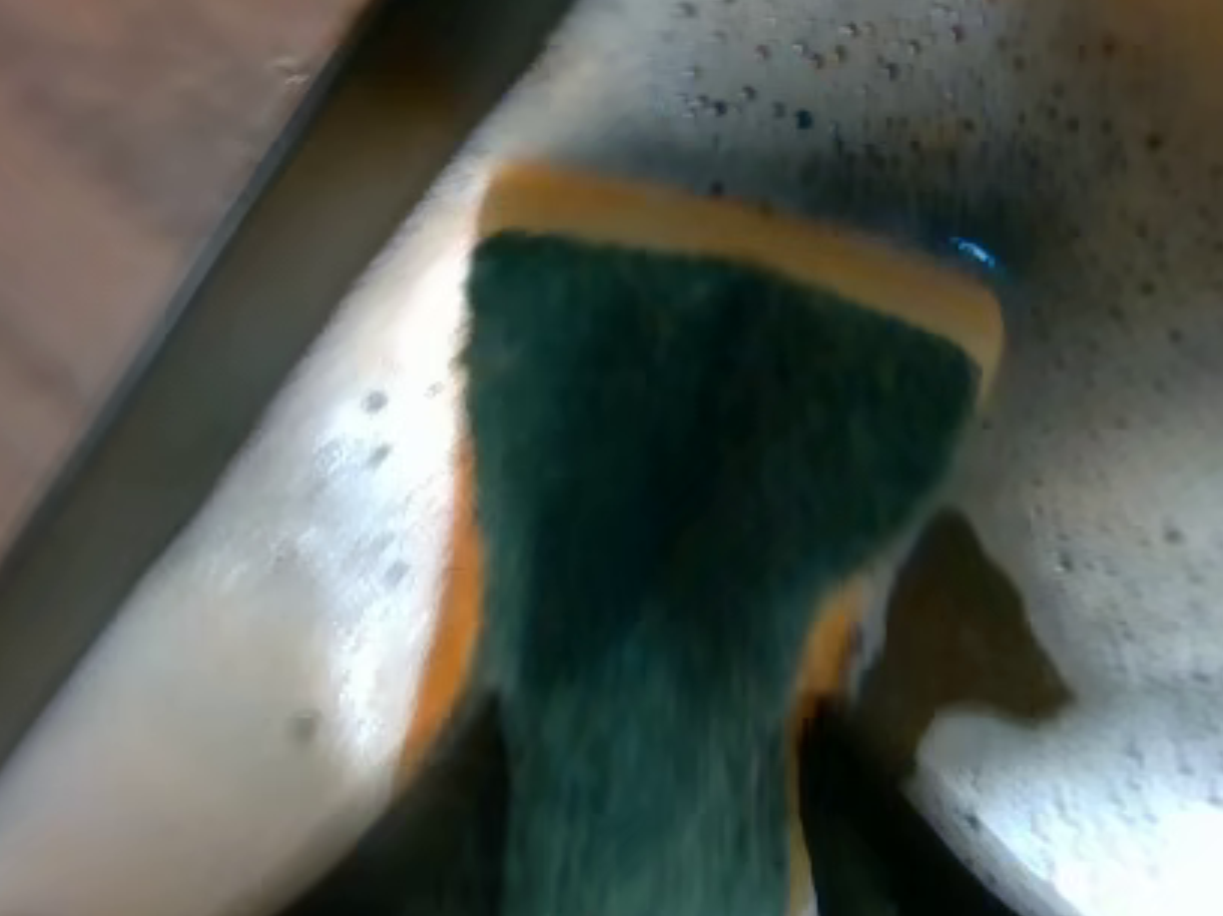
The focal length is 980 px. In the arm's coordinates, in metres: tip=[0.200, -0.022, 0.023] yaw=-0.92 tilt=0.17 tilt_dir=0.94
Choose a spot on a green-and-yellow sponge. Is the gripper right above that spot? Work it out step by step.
Green-and-yellow sponge: at (692, 545)
Where the gripper would land: (644, 716)
Gap right in the image ≈ 0.005 m
Gap up in the image ≈ 0.019 m
Image right, in the arm's axes = (cos(yaw), sin(yaw)) = (cos(-0.92), sin(-0.92)) = (0.606, -0.796)
Image up, in the arm's axes = (-sin(yaw), cos(yaw)) = (0.796, 0.606)
Move = gap right × image right + gap up × image up = 0.005 × (0.606, -0.796) + 0.019 × (0.796, 0.606) = (0.018, 0.008) m
New position = tip + move = (0.200, -0.022) + (0.018, 0.008) = (0.218, -0.014) m
Length of the move = √(0.018² + 0.008²) = 0.01970 m
Lined up (within 0.02 m)? 0.01970 < 0.02, so yes
